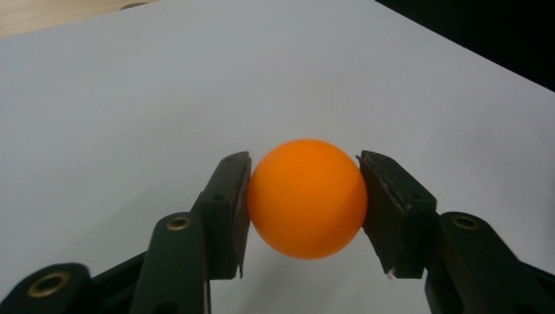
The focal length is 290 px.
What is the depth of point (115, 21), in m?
0.250
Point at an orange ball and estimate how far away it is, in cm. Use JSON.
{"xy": [306, 199], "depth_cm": 7.3}
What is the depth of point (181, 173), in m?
0.173
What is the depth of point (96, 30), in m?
0.238
